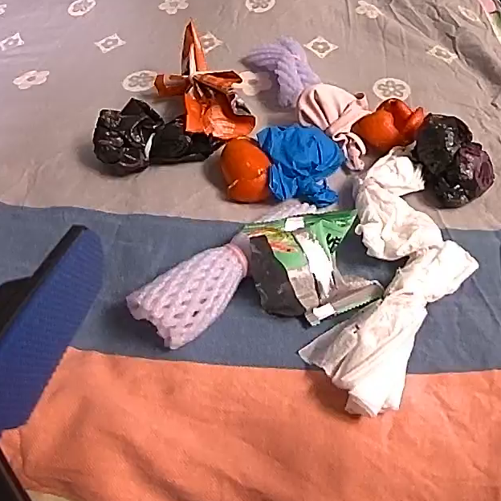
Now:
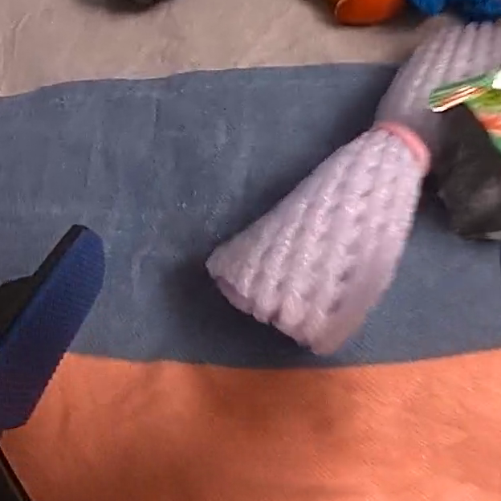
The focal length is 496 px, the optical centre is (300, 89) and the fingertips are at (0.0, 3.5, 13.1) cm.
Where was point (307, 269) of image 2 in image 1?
[177, 303]
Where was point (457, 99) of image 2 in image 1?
[260, 232]
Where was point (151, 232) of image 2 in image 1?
[102, 288]
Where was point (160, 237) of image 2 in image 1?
[106, 292]
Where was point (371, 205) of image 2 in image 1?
[211, 279]
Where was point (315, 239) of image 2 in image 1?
[181, 289]
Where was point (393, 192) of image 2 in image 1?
[223, 275]
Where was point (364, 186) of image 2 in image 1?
[207, 268]
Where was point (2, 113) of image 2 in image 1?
[25, 215]
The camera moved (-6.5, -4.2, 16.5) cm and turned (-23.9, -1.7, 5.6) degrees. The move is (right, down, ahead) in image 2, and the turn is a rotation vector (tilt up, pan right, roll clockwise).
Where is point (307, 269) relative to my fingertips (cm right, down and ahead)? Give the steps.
Same point in image 1: (177, 303)
Lens distortion: too large to triangulate
Depth by eye ≈ 13.7 cm
Right of the camera ≈ 0.2 cm
Down from the camera ≈ 5.2 cm
Offset = (right, down, depth) - fingertips = (0.2, 5.2, 13.7) - (0.0, 3.5, 13.1) = (0.2, 1.7, 0.6) cm
If I closed now, would that point be between the fingertips? no
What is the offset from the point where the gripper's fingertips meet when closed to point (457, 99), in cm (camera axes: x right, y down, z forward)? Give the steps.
Same point in image 1: (260, 232)
Lens distortion: small
With the camera's turn undone = (260, 232) rotated by (23.9, 1.7, -5.6) degrees = (280, 24)
Parallax in x = 280 - 457 = -177 px
Pixels from centre = 280 - 300 = -20 px
Depth = (focal length × move right - pixels from centre × move ahead) / parallax = (496 × (-6.5) - (-20) × 16.5) / (-177) = (-3224 - (-330)) / (-177) = -2894 / (-177) = 16.4 cm
Right of the camera = (x - centre x) × depth / focal length = (457 - 300) × 16.4 / 496 = 5.2 cm
Down from the camera = (y - centre y) × depth / focal length = (99 - 89) × 16.4 / 496 = 0.3 cm
Offset = (right, down, depth) - fingertips = (5.2, 0.3, 16.4) - (0.0, 3.5, 13.1) = (5.2, -3.2, 3.3) cm
If I closed now, would that point be between the fingertips? no
